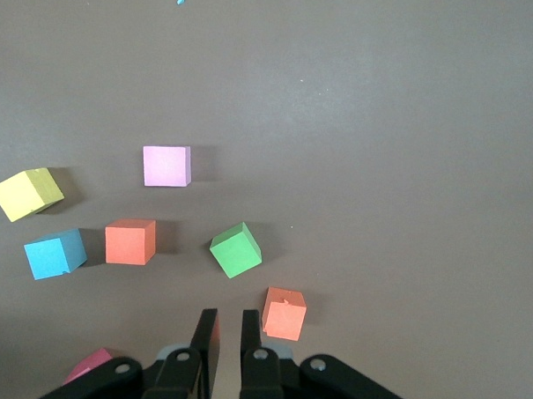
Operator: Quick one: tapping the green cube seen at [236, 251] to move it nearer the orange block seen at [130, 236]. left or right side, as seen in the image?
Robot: right
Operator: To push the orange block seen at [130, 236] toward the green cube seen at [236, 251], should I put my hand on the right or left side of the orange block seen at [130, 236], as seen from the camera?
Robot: left
